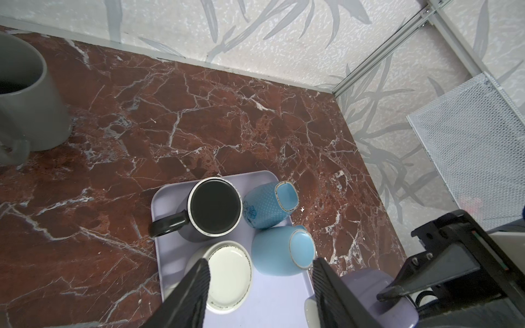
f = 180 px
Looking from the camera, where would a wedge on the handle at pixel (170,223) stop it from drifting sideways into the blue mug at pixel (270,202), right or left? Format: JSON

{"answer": "right"}

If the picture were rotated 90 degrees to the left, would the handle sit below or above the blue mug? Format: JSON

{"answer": "below"}

